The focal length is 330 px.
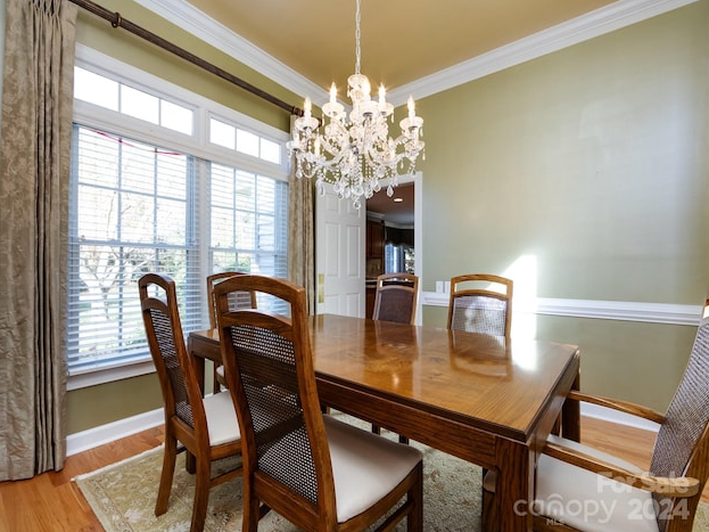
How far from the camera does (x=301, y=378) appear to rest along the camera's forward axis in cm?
83

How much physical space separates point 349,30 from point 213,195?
5.66ft

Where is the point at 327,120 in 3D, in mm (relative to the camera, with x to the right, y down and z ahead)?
(-317, -1693, 3859)

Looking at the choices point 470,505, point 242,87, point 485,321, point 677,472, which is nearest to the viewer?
point 677,472

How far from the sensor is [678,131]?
2326 mm

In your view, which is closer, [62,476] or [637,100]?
[62,476]

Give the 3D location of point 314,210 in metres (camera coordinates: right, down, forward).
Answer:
(-0.42, -0.59, 3.54)

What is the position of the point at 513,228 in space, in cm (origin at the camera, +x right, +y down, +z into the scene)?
(141, -33, 295)

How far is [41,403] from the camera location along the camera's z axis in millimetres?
1805

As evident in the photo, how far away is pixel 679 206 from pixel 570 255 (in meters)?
0.71

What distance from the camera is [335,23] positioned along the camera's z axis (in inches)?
101

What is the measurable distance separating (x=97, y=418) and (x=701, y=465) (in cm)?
285

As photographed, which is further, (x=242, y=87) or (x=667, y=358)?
(x=242, y=87)

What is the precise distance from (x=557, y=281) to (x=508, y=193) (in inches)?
34.1

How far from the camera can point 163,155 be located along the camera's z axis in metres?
2.44

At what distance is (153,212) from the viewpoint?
239 cm

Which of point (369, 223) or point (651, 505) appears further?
point (369, 223)

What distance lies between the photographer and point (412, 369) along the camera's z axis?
1229 millimetres

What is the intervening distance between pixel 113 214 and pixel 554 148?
3.38 m

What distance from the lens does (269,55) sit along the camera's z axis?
300 cm

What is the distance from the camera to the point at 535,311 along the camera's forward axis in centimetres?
284

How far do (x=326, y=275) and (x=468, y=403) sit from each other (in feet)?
8.82

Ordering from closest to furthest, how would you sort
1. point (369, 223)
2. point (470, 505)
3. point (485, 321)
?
point (470, 505) < point (485, 321) < point (369, 223)
